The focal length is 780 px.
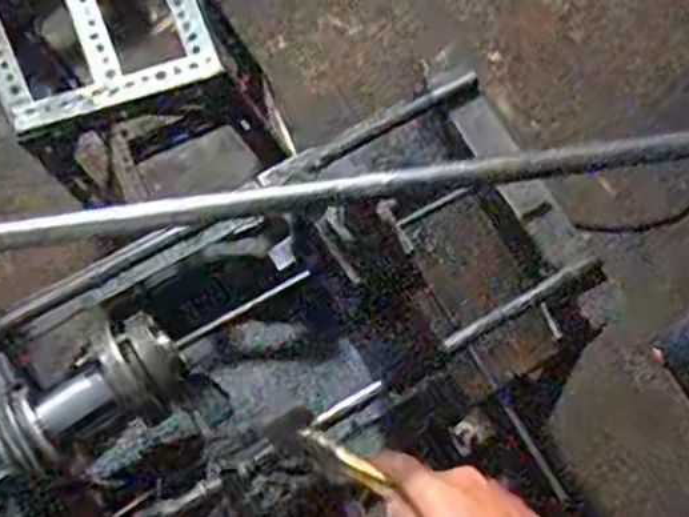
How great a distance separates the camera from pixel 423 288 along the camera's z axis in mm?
731

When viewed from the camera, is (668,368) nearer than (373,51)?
Yes

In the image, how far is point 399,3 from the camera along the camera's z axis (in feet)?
4.680

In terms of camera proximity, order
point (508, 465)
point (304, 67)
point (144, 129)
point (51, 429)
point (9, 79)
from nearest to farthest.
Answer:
point (51, 429)
point (508, 465)
point (9, 79)
point (144, 129)
point (304, 67)

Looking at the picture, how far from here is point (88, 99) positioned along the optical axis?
883 mm

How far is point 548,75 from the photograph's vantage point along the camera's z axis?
4.468ft

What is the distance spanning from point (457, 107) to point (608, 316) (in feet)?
0.763

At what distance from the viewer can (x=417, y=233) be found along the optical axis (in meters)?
0.732

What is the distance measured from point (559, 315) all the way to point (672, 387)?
0.114 m

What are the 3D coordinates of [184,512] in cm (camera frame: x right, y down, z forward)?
(-12.8, 20.3, 62.9)

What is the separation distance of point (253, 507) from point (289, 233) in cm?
22.9

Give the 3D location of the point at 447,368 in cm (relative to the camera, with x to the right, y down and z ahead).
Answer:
(9.5, 10.2, 72.3)

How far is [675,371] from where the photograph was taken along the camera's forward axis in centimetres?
67.4

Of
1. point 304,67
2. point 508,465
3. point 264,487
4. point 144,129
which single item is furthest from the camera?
point 304,67

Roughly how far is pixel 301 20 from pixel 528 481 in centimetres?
103.8

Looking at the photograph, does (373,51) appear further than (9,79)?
Yes

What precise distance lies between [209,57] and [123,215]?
0.474 metres

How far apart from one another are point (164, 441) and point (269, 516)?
0.106m

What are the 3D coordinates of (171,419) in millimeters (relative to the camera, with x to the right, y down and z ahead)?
(-138, 128, 625)

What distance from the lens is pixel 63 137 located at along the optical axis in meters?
0.899

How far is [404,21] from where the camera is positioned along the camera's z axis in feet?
4.719

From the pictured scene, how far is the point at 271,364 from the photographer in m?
0.746

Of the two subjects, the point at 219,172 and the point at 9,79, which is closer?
the point at 9,79
